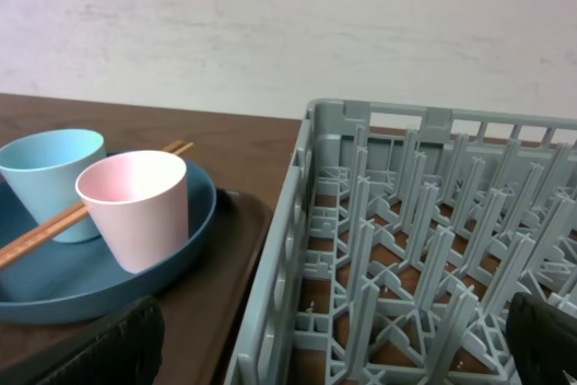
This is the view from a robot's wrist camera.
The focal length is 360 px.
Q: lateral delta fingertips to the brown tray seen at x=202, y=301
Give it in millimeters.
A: 99 mm to the left or so.
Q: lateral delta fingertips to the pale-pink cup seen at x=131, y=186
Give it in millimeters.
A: 166 mm to the left or so.
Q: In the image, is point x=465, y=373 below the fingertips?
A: Yes.
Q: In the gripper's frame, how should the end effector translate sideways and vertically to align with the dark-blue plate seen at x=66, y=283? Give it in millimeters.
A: Move the gripper 210 mm to the left and 111 mm down.
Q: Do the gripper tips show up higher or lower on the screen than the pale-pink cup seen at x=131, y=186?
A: In the image, the gripper tips appear lower than the pale-pink cup seen at x=131, y=186.
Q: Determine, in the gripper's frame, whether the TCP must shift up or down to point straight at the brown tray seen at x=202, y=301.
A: For pointing at the brown tray seen at x=202, y=301, the required vertical shift in the gripper's own frame is down.
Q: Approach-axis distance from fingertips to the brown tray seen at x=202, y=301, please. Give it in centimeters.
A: 14.8 cm in the pointing direction.
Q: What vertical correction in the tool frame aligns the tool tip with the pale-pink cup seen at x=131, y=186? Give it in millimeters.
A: The up/down move of the end effector in its own frame that lines it up with the pale-pink cup seen at x=131, y=186 is 46 mm down.
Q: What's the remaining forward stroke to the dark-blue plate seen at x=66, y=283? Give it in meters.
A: 0.154 m forward.
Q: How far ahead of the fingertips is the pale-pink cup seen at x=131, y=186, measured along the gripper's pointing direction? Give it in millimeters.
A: 202 mm more.
